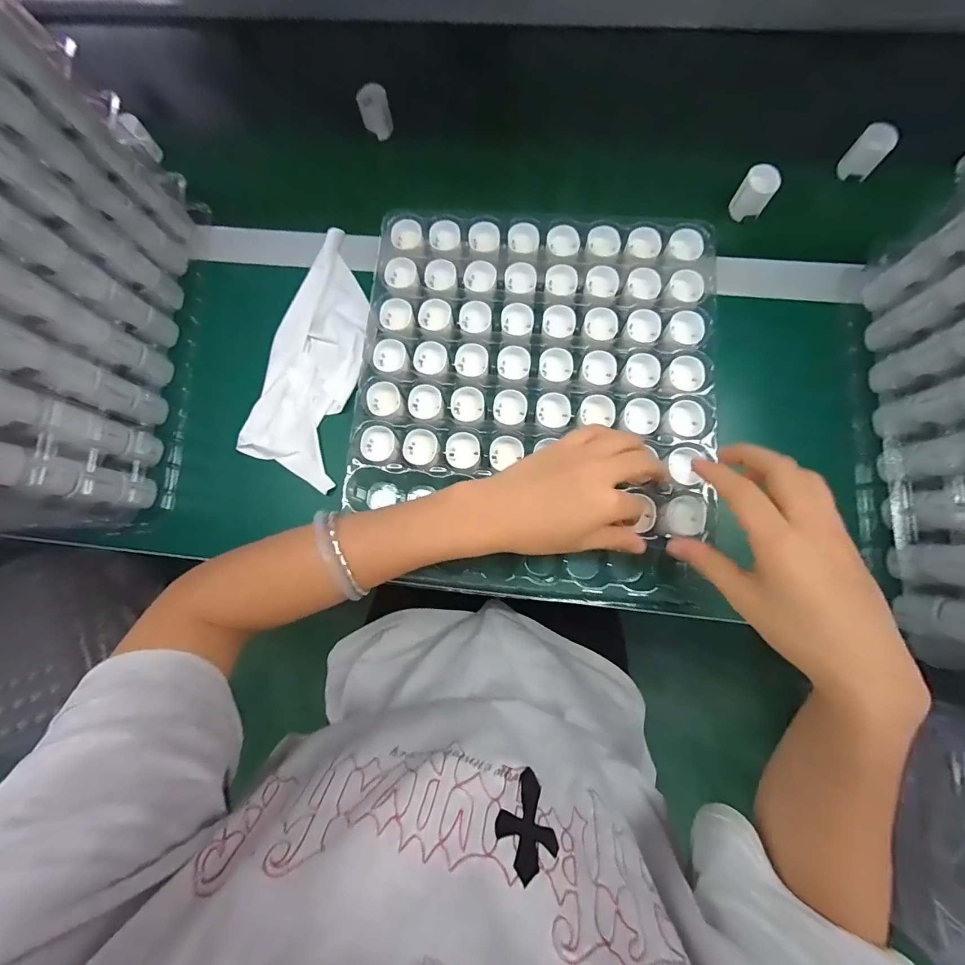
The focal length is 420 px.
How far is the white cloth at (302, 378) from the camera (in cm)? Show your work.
Endpoints: (342, 231), (258, 459)
True size ≈ 23.2 cm
Size in the image = √((342 - 258)² + (459 - 231)²) = 243 px
Depth = focal length · true size / size in the image = 420 · 23.2 / 243 = 40.1 cm
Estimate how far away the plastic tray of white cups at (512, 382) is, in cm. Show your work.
Endpoints: (527, 217), (527, 596)
True size ≈ 32.7 cm
Size in the image = 596 - 217 = 379 px
Depth = focal length · true size / size in the image = 420 · 32.7 / 379 = 36.2 cm
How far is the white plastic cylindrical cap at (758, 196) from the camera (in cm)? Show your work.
Endpoints: (773, 165), (735, 222)
True size ≈ 6.6 cm
Size in the image = √((773 - 735)² + (222 - 165)²) = 69 px
Depth = focal length · true size / size in the image = 420 · 6.6 / 69 = 40.2 cm
